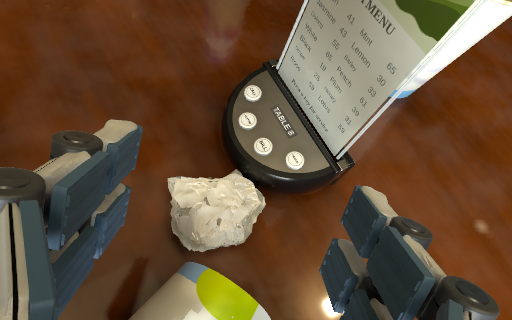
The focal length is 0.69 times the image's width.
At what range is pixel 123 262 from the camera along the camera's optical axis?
0.742ft

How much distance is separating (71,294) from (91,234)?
0.02m

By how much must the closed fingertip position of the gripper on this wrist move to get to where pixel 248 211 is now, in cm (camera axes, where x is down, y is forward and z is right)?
(1.2, 10.0, 0.2)

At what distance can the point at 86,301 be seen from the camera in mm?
211

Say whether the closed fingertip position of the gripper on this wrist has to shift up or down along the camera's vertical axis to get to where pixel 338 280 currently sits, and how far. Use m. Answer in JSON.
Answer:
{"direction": "down", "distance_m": 0.027}

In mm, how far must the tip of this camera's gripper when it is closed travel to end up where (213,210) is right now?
83

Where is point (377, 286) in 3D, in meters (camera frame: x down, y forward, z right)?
(0.043, 0.120, 0.041)

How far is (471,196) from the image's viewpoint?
1.065 ft

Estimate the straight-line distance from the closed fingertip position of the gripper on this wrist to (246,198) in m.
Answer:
0.10

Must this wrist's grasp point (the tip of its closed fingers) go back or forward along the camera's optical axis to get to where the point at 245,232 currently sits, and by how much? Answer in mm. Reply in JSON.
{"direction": "forward", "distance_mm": 100}

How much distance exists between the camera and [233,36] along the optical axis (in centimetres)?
34.7

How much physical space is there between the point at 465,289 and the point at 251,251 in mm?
168

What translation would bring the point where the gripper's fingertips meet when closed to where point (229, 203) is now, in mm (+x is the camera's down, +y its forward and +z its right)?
(5, 86, -10)

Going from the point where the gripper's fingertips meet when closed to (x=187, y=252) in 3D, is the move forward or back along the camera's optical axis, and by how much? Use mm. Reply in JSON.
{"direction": "forward", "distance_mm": 92}

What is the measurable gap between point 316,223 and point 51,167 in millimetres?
210

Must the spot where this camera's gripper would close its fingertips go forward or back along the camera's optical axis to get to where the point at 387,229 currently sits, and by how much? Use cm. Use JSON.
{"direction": "back", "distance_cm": 2.4}

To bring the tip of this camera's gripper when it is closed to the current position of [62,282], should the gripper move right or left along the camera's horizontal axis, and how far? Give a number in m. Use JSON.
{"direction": "left", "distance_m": 0.047}

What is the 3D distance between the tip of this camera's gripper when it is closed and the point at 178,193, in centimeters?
10.0

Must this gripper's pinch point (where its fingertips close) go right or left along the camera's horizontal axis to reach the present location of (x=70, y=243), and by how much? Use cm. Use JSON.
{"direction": "left", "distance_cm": 5.0}

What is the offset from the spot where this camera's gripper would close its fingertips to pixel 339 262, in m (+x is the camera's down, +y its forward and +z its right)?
(0.020, 0.004, 0.043)
